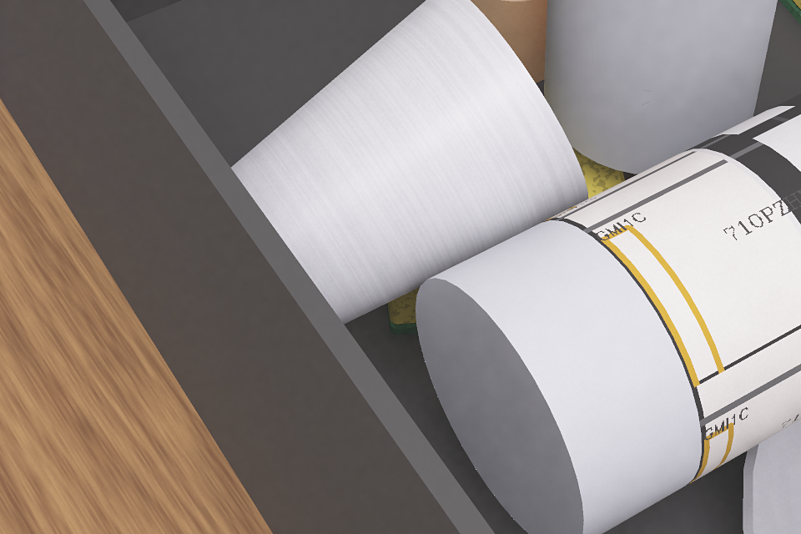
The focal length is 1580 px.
> How far away from the viewer does the cup @ [413, 160] sit?
Approximately 45.1 centimetres.
> Depth check: which is nearer the camera, the surface at [483, 217] or the surface at [345, 340]?
The surface at [345, 340].
> Does the surface at [521, 341] lie farther from the camera than the surface at [773, 451]?
No.
> Work out how far the surface at [795, 432] is from the camera's viewpoint.
Approximately 52.1 centimetres.
> What depth does the camera see the surface at [726, 303] at?
Approximately 43.2 centimetres.
